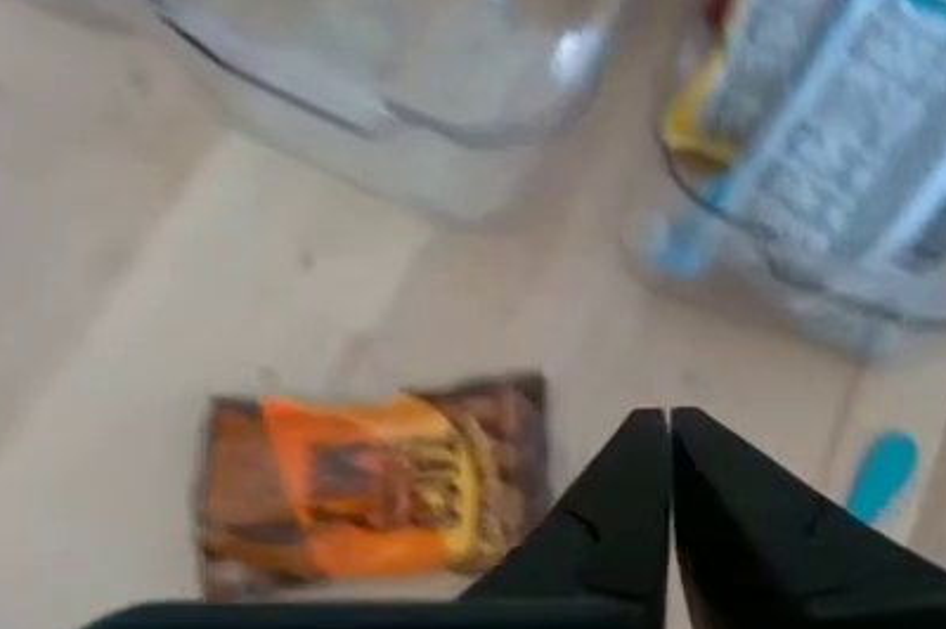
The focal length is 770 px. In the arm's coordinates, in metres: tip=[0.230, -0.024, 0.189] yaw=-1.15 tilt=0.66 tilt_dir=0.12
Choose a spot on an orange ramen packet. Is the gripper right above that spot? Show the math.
Orange ramen packet: pixel (353, 490)
Going straight down, the gripper lands at: (505, 486)
Offset right in the picture ≈ -0.055 m
Offset up in the picture ≈ -0.002 m
Picture right, in the arm's axes = (cos(yaw), sin(yaw)) = (cos(-1.15), sin(-1.15)) = (0.408, -0.913)
Picture up, in the arm's axes = (-sin(yaw), cos(yaw)) = (0.913, 0.408)
Move = offset right × picture right + offset up × picture up = -0.055 × (0.408, -0.913) + (-0.002) × (0.913, 0.408) = (-0.024, 0.049) m
Goal = tip + move = (0.230, -0.024) + (-0.024, 0.049) = (0.206, 0.025) m
Distance to move = √((-0.024)² + 0.049²) = 0.055 m
Lined up (within 0.02 m)? 0.055 ≥ 0.02, so no
